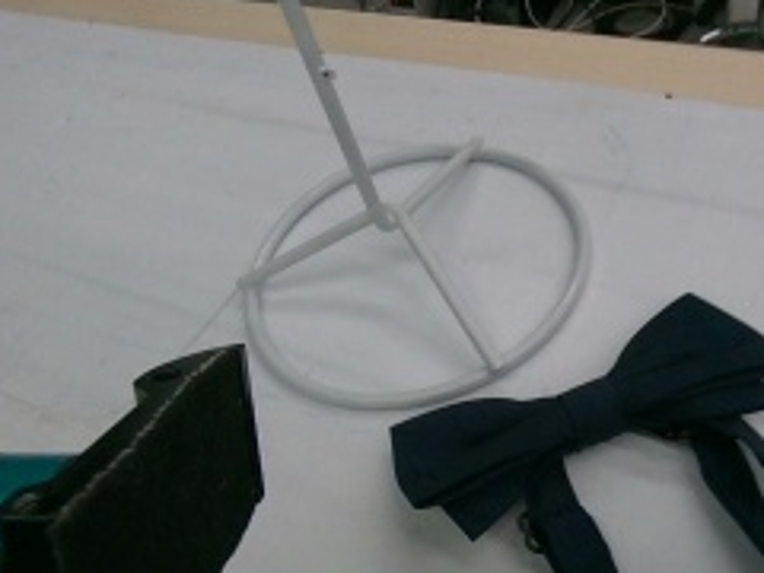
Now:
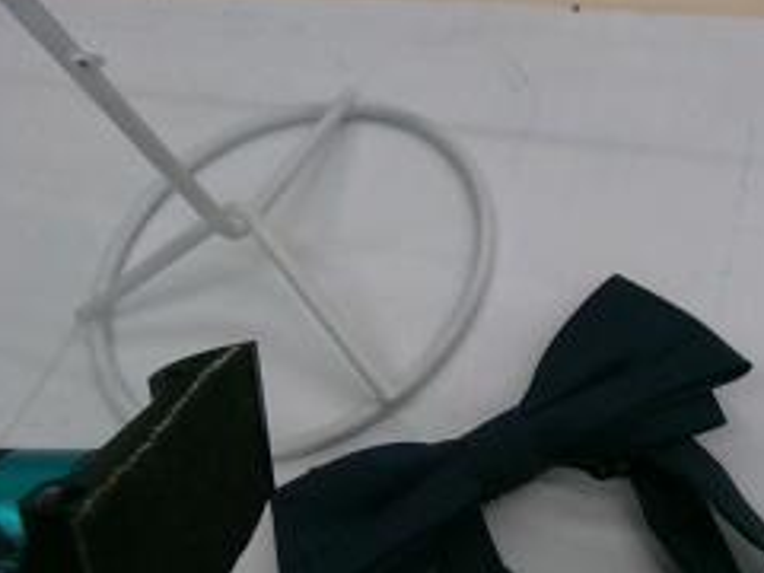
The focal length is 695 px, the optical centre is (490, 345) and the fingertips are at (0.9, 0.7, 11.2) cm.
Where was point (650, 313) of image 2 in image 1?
[716, 322]
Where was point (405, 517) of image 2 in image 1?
[508, 445]
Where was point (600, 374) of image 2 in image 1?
[672, 360]
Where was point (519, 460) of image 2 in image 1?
[601, 415]
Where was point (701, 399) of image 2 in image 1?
[755, 385]
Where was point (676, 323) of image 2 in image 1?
[737, 330]
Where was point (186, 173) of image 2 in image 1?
[362, 171]
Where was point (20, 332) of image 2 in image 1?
[185, 294]
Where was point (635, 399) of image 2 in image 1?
[701, 377]
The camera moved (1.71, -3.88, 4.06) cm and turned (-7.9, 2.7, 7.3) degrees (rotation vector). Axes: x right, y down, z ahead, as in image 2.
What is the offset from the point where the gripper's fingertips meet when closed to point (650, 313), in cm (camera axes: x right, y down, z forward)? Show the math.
Same point in image 1: (716, 322)
Lens distortion: small
Without the rotation = (716, 322) rotated by (7.9, -2.7, -7.3) degrees = (673, 199)
Shift in y = 199 - 313 = -114 px
Pixels from centre = 199 - 345 = -146 px
Depth = (focal length * move down - pixels from centre * move ahead) / shift = (695 * (-3.88) - (-146) * 4.06) / (-114) = (-2696.6 - (-592.76)) / (-114) = -2103.84 / (-114) = 18.5 cm
Right of the camera = (x - centre x) * depth / focal length = (650 - 490) * 18.5 / 695 = 4.3 cm
Down from the camera = (y - centre y) * depth / focal length = (313 - 345) * 18.5 / 695 = -0.9 cm
Offset = (right, down, depth) - fingertips = (4.3, -0.9, 18.5) - (0.9, 0.7, 11.2) = (3.4, -1.6, 7.3) cm
Would closing now pinch that exact spot? no
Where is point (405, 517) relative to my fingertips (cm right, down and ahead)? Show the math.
Same point in image 1: (508, 445)
Lens distortion: small
Without the rotation = (508, 445) rotated by (7.9, -2.7, -7.3) degrees = (482, 348)
Shift in y = 348 - 517 = -169 px
Pixels from centre = 348 - 345 = 3 px
Depth = (focal length * move down - pixels from centre * move ahead) / shift = (695 * (-3.88) - 3 * 4.06) / (-169) = (-2696.6 - 12.18) / (-169) = -2708.78 / (-169) = 16.0 cm
Right of the camera = (x - centre x) * depth / focal length = (405 - 490) * 16.0 / 695 = -2.0 cm
Down from the camera = (y - centre y) * depth / focal length = (517 - 345) * 16.0 / 695 = 4.0 cm
Offset = (right, down, depth) - fingertips = (-2.0, 4.0, 16.0) - (0.9, 0.7, 11.2) = (-2.9, 3.3, 4.8) cm
Would closing now pinch that exact spot? no
